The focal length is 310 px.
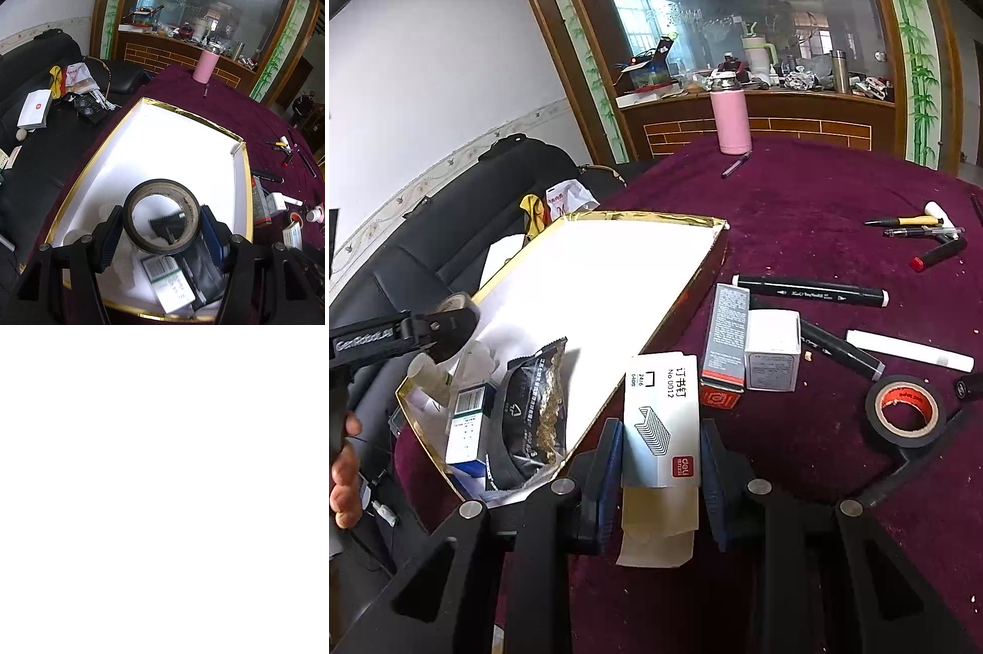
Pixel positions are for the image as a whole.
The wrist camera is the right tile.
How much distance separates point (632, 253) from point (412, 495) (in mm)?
362

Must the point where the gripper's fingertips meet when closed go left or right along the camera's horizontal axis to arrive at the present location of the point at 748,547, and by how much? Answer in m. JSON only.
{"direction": "right", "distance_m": 0.022}

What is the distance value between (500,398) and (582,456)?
0.461 feet

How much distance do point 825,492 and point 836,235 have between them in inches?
11.12

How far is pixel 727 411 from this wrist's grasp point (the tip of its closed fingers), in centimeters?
8.9

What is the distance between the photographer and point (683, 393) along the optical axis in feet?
0.391

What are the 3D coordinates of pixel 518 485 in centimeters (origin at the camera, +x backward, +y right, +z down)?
(-16.3, -8.8, 9.9)

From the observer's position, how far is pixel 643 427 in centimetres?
11.5

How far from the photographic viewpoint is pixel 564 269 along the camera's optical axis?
364 mm

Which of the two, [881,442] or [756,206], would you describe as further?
[756,206]

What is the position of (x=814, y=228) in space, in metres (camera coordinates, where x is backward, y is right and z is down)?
(-0.321, 0.187, -0.120)

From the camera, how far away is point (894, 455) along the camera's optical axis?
5.49 inches

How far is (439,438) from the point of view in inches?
8.84

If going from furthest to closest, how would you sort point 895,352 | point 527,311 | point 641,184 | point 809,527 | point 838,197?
point 641,184, point 838,197, point 527,311, point 895,352, point 809,527

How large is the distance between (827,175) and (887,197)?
4.37 inches

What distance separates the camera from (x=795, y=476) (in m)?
0.158

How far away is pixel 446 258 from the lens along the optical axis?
3.019ft

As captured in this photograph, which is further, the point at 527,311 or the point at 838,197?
the point at 838,197

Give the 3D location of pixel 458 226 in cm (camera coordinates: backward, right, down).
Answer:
(-95.8, -74.8, -39.9)

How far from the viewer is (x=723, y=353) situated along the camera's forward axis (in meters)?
0.196

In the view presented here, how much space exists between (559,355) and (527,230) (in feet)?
3.559

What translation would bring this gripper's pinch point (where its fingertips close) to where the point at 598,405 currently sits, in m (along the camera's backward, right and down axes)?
(-0.098, -0.045, 0.013)

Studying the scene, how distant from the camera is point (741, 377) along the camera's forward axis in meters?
0.186

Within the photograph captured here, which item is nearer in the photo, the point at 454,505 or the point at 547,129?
the point at 454,505

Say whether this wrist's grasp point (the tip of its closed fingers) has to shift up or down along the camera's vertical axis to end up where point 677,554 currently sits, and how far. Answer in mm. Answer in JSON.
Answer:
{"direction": "down", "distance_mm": 36}

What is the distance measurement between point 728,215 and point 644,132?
1.178 metres

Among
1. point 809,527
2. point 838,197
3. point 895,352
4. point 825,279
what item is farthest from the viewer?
point 838,197
